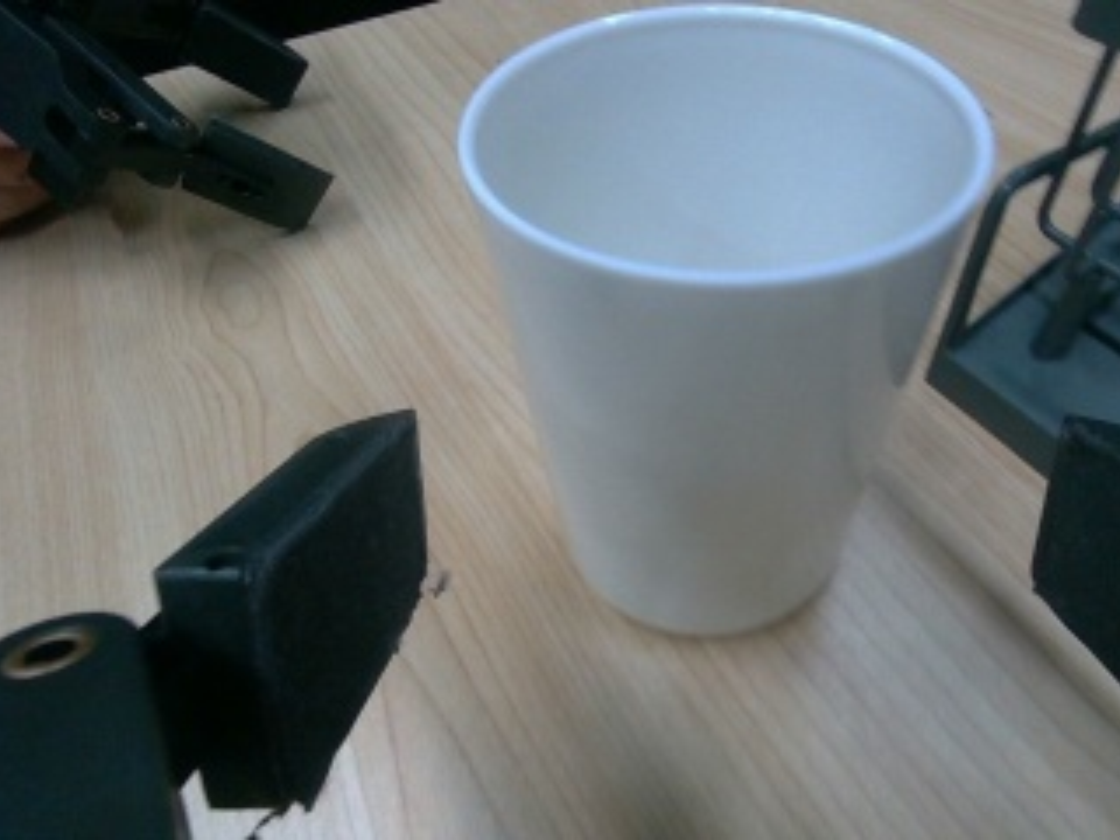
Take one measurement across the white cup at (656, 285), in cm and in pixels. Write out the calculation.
Physical size ≈ 6.2 cm
Opposite edges: (484, 218), (898, 381)
Size in the image = √((898 - 484)² + (381 - 218)²) = 445 px
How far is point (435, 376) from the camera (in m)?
0.216
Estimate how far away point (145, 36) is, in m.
0.270
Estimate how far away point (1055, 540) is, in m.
0.088
